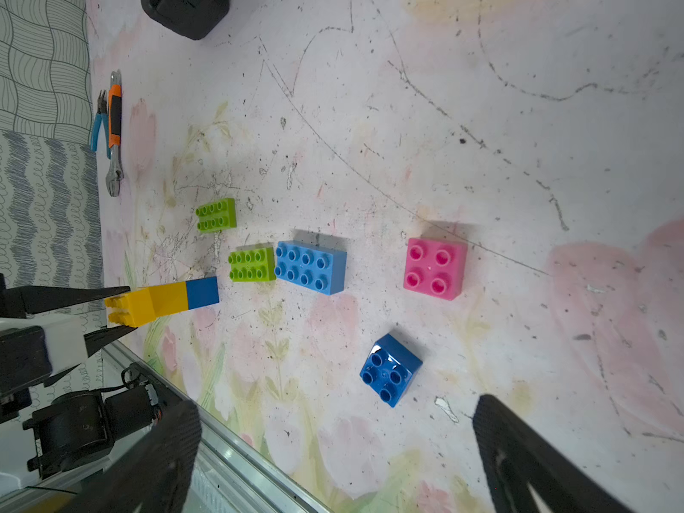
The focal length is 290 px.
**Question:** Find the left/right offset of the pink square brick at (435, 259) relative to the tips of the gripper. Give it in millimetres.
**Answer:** right by 60 millimetres

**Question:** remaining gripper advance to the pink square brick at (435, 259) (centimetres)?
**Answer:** 8.9 centimetres

